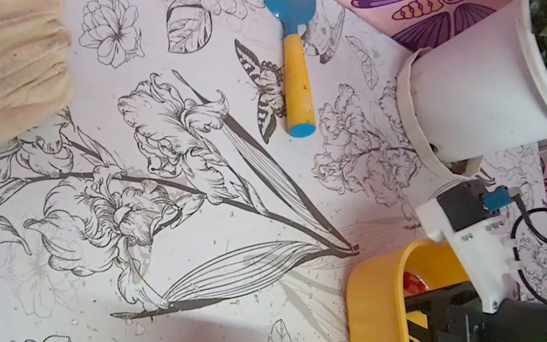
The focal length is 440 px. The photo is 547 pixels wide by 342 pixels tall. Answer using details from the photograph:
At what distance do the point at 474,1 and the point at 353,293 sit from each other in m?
0.39

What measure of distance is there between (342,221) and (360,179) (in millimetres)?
58

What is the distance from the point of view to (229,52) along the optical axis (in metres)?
0.41

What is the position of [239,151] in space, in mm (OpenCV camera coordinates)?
(-33, -15, 387)

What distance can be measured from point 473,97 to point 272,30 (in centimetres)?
23.3

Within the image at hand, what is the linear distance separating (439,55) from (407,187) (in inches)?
6.09

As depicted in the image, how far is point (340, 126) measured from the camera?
0.49 meters

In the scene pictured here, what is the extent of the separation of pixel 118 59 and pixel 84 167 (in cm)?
9.0

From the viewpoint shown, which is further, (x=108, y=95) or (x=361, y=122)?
(x=361, y=122)

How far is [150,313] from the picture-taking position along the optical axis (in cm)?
28.9

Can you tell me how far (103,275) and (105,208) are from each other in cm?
4.3

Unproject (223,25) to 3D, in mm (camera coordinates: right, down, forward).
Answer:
(-51, -126, 415)

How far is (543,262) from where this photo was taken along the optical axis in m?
0.72

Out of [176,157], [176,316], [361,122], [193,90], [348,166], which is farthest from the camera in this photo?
[361,122]

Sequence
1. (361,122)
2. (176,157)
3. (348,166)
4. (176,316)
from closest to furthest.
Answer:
(176,316), (176,157), (348,166), (361,122)

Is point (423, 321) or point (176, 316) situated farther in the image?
point (423, 321)

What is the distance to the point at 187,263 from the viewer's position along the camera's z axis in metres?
0.32

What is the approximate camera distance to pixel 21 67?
0.850ft

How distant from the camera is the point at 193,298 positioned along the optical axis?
0.32 m

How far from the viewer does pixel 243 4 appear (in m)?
0.44

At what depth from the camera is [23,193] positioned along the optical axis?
250 millimetres

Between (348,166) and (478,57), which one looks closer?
(348,166)

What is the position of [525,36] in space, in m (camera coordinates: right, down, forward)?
(0.229, -0.117, 0.494)
